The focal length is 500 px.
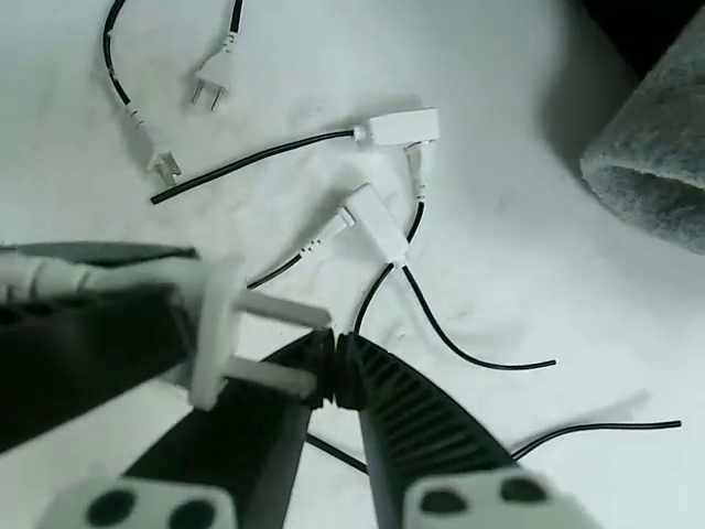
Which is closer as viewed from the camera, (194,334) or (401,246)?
(194,334)

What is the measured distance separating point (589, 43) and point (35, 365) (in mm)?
422

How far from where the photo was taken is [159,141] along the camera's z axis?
0.313 meters

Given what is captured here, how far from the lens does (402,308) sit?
1.072 feet

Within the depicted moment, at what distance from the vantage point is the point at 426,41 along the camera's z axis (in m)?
0.356

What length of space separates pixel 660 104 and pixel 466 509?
0.280 meters

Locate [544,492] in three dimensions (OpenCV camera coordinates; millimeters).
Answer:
(29, 35, 74)

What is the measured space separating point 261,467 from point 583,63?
0.392 m

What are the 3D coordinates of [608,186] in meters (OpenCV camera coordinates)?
(0.171, -0.046, 0.328)

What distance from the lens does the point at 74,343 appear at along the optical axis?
0.234ft

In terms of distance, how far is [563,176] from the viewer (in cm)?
36.0

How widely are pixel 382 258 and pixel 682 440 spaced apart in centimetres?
25.4

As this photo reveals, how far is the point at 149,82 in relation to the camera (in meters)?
0.320

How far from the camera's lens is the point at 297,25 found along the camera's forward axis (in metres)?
0.345

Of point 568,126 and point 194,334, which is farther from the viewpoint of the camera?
point 568,126

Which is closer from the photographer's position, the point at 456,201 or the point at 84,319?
the point at 84,319

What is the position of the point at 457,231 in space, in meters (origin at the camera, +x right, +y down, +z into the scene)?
(0.076, -0.017, 0.340)

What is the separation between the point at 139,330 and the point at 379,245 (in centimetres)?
24.5

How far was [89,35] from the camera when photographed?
31.7 centimetres

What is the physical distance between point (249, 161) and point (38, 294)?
0.810 ft

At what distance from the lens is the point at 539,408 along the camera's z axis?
1.108ft
